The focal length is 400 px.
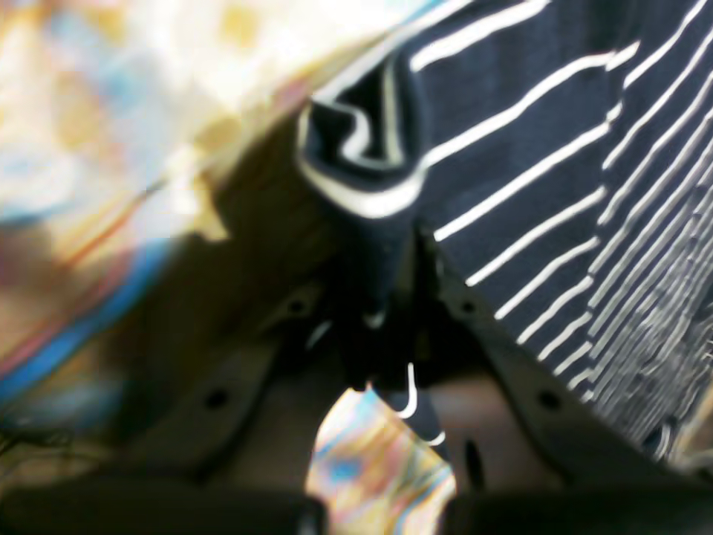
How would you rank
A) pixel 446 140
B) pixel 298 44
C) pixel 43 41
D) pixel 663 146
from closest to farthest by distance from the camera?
pixel 43 41 < pixel 298 44 < pixel 446 140 < pixel 663 146

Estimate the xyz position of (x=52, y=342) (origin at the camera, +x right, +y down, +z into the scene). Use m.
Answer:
(-0.062, 0.015, 0.087)

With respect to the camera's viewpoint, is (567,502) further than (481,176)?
No

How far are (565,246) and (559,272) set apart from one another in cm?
1.3

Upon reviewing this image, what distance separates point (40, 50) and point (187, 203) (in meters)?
0.034

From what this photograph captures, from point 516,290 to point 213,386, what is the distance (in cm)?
13.9

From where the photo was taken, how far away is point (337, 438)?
0.146 metres

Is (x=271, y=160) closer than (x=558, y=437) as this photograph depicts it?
No

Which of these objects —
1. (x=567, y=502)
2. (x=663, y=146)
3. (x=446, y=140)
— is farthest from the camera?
(x=663, y=146)

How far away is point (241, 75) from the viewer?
88 millimetres

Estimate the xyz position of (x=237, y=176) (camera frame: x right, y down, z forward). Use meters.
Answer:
(-0.027, -0.021, 0.094)

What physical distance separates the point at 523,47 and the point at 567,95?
33 mm

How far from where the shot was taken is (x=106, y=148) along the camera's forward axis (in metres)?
0.080

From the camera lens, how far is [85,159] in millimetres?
79

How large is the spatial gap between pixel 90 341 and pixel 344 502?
11.7cm

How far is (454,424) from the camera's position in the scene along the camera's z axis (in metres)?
0.087

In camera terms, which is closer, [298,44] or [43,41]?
[43,41]

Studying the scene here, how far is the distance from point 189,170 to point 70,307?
0.120 feet

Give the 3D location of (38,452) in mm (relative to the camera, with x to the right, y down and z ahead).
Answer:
(-70, 41, 94)

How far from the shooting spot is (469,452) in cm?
8.0

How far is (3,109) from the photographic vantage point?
72 millimetres

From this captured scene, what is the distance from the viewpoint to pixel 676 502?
0.037 m

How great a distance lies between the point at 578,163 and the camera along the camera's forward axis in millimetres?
162
